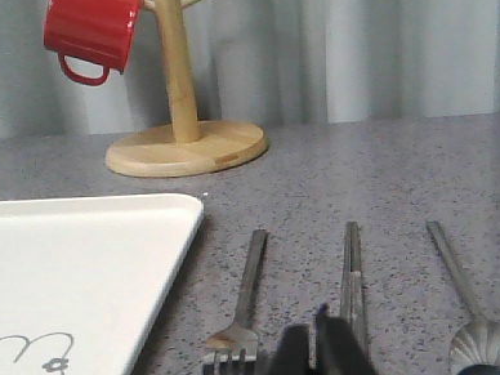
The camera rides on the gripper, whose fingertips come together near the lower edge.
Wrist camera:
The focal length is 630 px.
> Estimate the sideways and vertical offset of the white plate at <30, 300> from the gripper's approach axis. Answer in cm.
left by 15.6 cm; down by 10.8 cm
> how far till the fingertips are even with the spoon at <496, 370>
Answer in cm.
12.2 cm
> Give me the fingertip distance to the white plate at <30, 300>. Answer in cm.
28.4 cm
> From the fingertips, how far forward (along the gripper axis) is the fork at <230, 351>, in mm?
133 mm
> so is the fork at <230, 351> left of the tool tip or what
yes
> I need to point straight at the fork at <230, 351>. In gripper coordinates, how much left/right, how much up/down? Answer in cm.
left by 3.6 cm; down by 8.7 cm
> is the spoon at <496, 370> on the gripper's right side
yes
